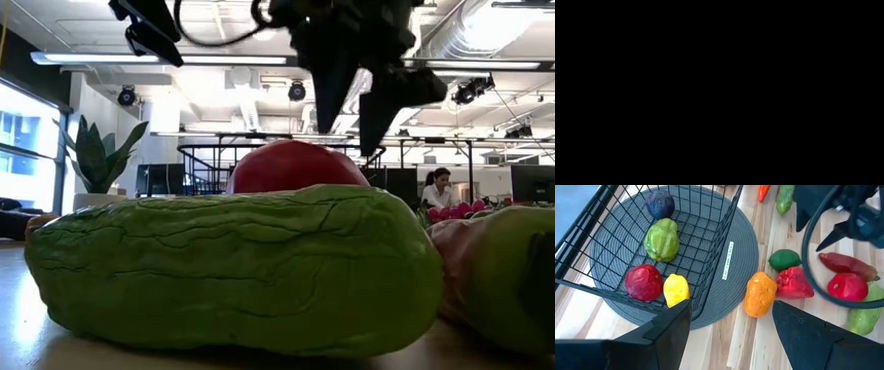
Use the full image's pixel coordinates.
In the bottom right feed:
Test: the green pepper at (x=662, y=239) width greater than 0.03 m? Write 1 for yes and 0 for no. 1
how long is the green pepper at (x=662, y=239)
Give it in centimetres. About 9 cm.
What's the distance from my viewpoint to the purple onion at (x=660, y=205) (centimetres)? About 35 cm.
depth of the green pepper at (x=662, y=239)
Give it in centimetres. About 31 cm.
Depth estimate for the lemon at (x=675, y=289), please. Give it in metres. About 0.30 m.
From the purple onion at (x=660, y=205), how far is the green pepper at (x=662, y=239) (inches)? About 3 in.
